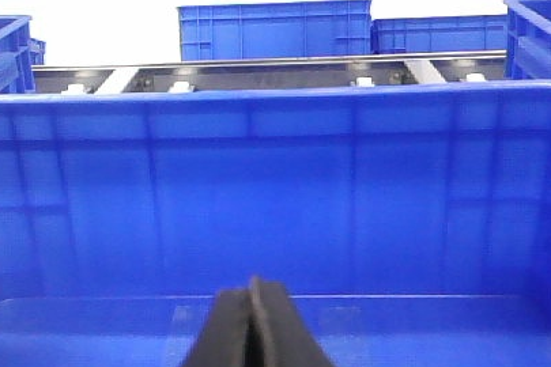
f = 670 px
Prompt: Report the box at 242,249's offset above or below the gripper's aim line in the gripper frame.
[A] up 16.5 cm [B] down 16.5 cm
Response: B

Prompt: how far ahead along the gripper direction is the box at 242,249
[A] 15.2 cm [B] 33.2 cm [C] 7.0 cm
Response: B

